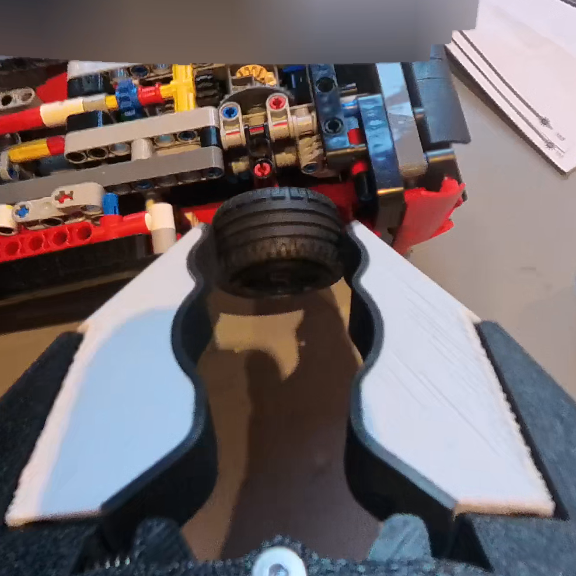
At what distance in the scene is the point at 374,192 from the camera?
5.71 inches

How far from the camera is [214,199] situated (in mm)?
168

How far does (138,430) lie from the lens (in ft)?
0.240

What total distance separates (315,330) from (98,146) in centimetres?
11.3

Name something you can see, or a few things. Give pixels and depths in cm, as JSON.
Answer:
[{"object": "black wheel", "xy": [278, 243], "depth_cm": 13.2}]

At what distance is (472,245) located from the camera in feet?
0.727

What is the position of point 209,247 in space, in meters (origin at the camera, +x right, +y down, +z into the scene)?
(-0.021, -0.012, 0.128)

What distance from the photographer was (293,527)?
181 mm

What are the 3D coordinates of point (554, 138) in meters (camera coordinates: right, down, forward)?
(0.136, -0.078, 0.239)

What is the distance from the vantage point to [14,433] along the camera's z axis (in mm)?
72

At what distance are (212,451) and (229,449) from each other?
0.118 m

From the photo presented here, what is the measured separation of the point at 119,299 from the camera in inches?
3.99

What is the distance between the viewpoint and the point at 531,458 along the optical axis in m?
0.070
